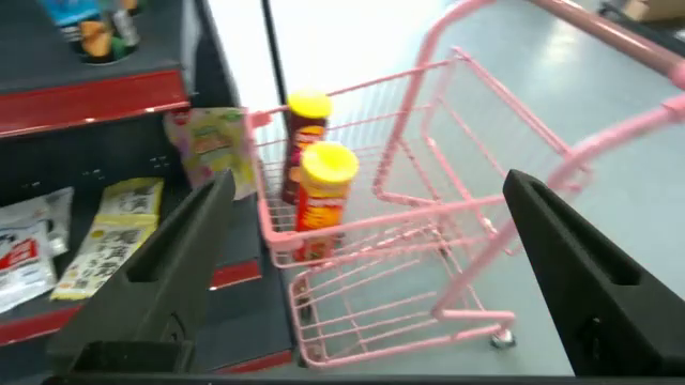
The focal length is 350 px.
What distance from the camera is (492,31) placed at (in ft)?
8.10

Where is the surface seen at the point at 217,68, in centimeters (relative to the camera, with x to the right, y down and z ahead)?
(-24.5, -24.5, 69.3)

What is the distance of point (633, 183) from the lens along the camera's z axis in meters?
1.53

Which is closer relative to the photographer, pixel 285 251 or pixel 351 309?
pixel 285 251

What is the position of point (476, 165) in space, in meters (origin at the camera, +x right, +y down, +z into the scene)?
(0.614, -0.125, 1.603)

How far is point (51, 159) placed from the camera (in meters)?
0.74

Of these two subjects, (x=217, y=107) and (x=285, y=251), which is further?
(x=217, y=107)

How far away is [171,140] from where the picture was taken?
0.72 meters

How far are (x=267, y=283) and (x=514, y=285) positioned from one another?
2.787ft

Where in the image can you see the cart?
[470, 118]

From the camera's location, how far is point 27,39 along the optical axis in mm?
442

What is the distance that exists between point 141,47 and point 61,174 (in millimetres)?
546

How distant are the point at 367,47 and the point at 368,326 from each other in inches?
70.01

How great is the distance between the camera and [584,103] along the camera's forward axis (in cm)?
192.7

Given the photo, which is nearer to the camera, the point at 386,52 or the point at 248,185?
the point at 248,185

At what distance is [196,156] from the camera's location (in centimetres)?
72.7

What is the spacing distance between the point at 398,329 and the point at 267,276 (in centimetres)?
44.0

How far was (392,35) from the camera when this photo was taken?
7.705ft
